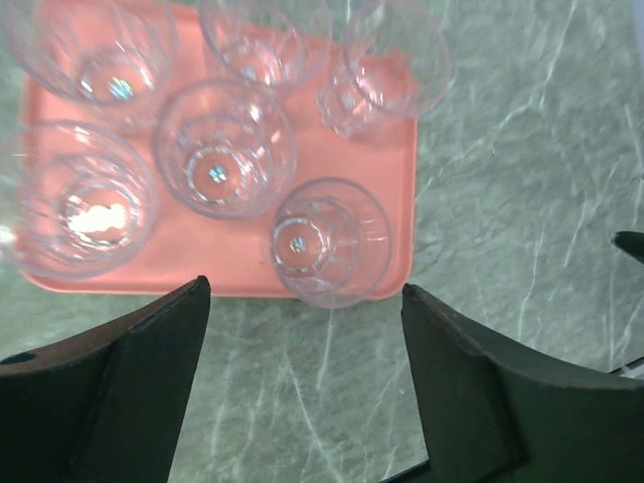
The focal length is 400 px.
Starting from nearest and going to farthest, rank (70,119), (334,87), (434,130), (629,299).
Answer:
(70,119) → (334,87) → (434,130) → (629,299)

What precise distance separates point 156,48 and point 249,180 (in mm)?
122

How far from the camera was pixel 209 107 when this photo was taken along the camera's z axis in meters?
0.315

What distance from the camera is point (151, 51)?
0.988 feet

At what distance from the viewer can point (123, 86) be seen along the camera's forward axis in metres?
0.294

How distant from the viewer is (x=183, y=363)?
0.408 ft

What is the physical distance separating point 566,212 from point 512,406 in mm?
458

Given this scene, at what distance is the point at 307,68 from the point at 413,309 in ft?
0.906

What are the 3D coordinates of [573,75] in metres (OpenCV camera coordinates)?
(0.293, -0.195, 0.453)

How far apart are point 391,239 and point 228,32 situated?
224mm

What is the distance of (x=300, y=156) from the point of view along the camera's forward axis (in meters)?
0.339

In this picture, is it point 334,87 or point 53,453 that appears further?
point 334,87

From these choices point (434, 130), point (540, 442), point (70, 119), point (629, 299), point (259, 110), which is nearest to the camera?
point (540, 442)

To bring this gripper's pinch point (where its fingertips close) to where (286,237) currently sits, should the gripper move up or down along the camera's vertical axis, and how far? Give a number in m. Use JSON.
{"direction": "up", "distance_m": 0.023}

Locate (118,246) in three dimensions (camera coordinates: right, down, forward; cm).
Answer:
(-15.0, 0.1, 29.1)

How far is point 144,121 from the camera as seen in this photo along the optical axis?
29.8 cm

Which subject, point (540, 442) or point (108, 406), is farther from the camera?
point (108, 406)

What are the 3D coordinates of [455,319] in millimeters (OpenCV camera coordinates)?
(36, 20, 106)

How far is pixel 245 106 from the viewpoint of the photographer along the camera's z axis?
1.063ft

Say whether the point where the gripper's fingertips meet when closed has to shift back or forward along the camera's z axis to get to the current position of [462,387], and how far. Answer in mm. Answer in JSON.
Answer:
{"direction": "back", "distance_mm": 63}

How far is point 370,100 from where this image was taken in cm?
36.1

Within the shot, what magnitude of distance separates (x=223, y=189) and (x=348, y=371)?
192 mm

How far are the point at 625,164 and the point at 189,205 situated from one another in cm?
51.2

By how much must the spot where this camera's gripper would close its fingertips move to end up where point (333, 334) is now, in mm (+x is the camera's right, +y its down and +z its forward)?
(17, 62, 199)

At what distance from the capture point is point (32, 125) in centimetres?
27.6

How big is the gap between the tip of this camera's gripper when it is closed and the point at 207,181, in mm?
196

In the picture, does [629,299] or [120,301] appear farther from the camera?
[629,299]
